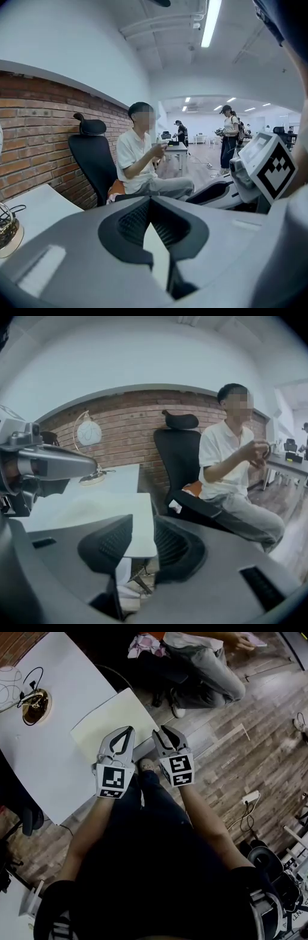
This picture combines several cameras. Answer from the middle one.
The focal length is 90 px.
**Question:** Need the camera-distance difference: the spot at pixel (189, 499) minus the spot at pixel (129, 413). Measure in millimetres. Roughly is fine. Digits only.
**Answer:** -326

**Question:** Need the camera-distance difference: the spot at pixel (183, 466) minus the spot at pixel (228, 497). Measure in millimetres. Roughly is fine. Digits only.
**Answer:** 287

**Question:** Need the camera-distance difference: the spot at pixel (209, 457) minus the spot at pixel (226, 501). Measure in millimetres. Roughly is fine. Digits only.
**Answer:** 96

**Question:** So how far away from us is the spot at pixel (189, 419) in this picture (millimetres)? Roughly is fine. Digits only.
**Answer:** 696

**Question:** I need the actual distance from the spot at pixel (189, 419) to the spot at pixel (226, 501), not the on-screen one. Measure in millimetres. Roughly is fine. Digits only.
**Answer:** 664

